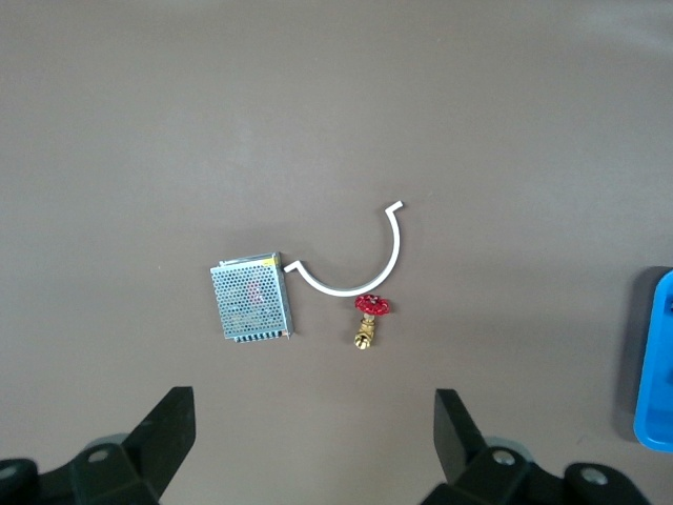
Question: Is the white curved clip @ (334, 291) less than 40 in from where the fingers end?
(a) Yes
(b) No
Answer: a

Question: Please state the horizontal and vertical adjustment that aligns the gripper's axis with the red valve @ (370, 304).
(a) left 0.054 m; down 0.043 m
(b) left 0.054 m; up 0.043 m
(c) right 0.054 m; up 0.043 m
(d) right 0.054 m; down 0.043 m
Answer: d

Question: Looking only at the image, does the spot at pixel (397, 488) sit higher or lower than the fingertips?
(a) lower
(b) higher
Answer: a

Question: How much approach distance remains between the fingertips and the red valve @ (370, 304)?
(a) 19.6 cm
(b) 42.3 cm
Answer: b

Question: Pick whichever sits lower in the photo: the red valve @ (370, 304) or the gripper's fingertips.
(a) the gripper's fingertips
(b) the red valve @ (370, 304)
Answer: a

